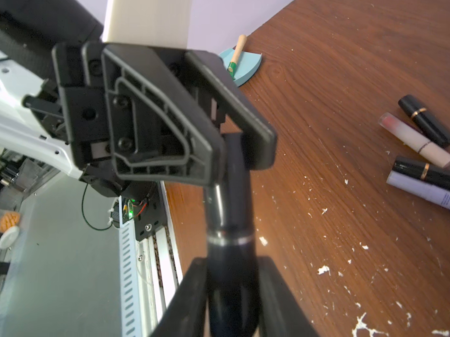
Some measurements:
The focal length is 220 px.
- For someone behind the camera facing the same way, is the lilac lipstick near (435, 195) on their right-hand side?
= yes
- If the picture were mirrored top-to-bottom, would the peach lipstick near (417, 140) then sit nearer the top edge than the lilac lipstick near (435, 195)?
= no
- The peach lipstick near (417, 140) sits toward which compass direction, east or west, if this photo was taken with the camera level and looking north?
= east
